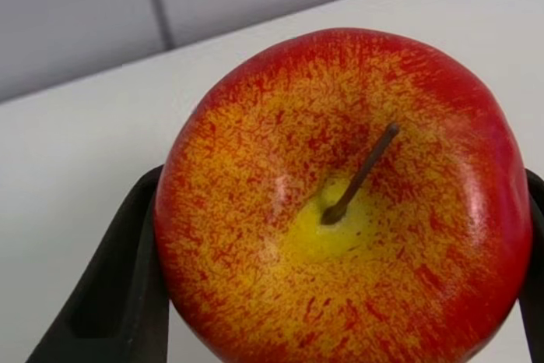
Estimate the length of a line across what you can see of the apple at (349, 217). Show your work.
Physical size ≈ 6.6 cm
Opposite edges: (162, 265), (524, 174)
Apparent size = √((524 − 162)² + (265 − 174)²) = 373 px
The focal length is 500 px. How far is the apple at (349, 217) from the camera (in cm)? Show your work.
Depth = focal length × physical size ÷ apparent size = 500 × 6.6 ÷ 373 = 8.8 cm
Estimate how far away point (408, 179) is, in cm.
8.4
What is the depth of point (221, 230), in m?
0.085
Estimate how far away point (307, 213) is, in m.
0.087
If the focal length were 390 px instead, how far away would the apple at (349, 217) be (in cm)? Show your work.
Depth = focal length × physical size ÷ apparent size = 390 × 6.6 ÷ 373 = 6.9 cm
